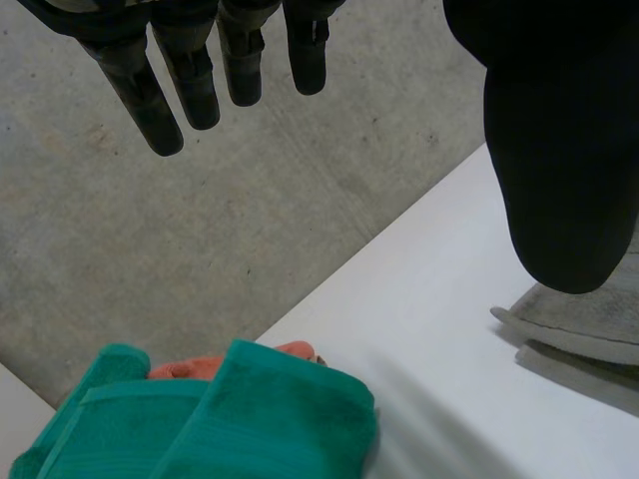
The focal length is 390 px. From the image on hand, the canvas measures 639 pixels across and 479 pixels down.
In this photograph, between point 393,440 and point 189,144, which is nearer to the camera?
point 393,440

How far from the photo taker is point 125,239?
611 mm

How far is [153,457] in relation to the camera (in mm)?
277

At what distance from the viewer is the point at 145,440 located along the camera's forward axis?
28.5cm

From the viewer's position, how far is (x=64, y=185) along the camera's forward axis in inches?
22.87

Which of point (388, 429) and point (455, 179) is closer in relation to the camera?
point (388, 429)

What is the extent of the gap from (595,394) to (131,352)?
379 mm

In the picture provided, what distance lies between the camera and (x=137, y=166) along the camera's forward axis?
0.61 m

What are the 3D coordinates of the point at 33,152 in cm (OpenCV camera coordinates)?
(-41.8, -13.2, 56.5)

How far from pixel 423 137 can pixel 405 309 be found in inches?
16.46

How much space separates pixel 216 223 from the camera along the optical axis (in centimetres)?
64.7

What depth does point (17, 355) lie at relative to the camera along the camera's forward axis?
0.58m

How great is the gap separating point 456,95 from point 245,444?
2.333 ft

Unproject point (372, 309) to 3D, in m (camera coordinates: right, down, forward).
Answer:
(0.065, 0.083, 0.488)

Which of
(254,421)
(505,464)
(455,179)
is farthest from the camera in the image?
(455,179)

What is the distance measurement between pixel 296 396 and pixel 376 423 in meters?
0.07

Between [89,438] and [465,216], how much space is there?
484 mm

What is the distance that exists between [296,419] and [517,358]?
0.562ft

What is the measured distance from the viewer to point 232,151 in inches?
25.34

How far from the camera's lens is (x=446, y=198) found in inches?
25.50

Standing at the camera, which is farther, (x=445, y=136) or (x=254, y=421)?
(x=445, y=136)

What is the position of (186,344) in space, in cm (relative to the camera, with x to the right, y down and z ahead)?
(-22.4, 17.1, 65.3)

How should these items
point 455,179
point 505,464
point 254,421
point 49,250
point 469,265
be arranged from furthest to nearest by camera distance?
1. point 455,179
2. point 49,250
3. point 469,265
4. point 254,421
5. point 505,464
